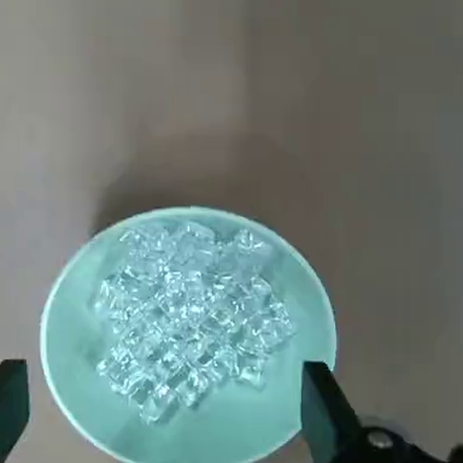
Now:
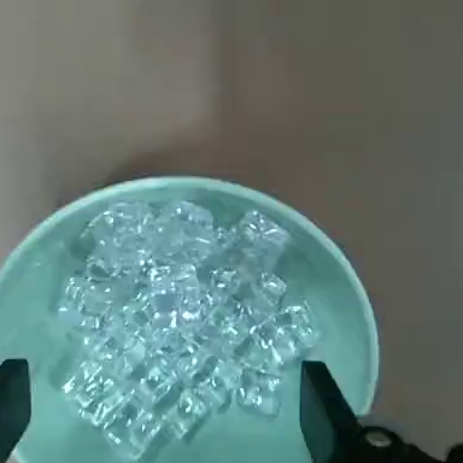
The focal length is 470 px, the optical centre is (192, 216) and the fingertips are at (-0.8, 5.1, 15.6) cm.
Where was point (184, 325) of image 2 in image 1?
[192, 317]
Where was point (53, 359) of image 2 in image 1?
[90, 344]
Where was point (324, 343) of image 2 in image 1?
[300, 331]
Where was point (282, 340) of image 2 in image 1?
[268, 330]
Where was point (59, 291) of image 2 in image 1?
[96, 290]
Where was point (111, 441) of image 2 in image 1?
[136, 407]
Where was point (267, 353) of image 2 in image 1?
[256, 340]
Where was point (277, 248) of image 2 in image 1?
[263, 258]
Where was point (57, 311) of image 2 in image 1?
[93, 306]
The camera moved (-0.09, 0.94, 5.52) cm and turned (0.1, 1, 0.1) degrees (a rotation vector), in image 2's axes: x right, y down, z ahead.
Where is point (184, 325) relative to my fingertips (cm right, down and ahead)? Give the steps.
Match in image 1: (192, 317)
Lens distortion: small
Without the rotation = (192, 317) rotated by (-0.1, -1, -0.1) degrees = (184, 318)
Disparity in y = 318 - 325 = -7 px, too small to triangulate
Depth by eye ~ 19.3 cm
Right of the camera = (x - centre x) * depth / focal length = (184 - 192) * 19.3 / 470 = -0.3 cm
Down from the camera = (y - centre y) * depth / focal length = (325 - 216) * 19.3 / 470 = 4.5 cm
Offset = (right, down, depth) - fingertips = (-0.3, 4.5, 19.3) - (-0.8, 5.1, 15.6) = (0.5, -0.6, 3.7) cm
Between the fingers? no
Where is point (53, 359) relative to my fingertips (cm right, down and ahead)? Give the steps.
Match in image 1: (90, 344)
Lens distortion: small
Without the rotation = (90, 344) rotated by (-0.1, -1, -0.1) degrees = (82, 346)
Disparity in x = 82 - 53 = 29 px
Pixels from centre = 82 - 192 = -110 px
Depth = (focal length * move right - pixels from centre * move ahead) / disparity = (470 * (-0.09) - (-110) * 5.52) / 29 = (-42.3 - (-607.2)) / 29 = 564.9 / 29 = 19.5 cm
Right of the camera = (x - centre x) * depth / focal length = (53 - 192) * 19.5 / 470 = -5.8 cm
Down from the camera = (y - centre y) * depth / focal length = (359 - 216) * 19.5 / 470 = 5.9 cm
Offset = (right, down, depth) - fingertips = (-5.8, 5.9, 19.5) - (-0.8, 5.1, 15.6) = (-5.0, 0.8, 3.9) cm
Between the fingers? no
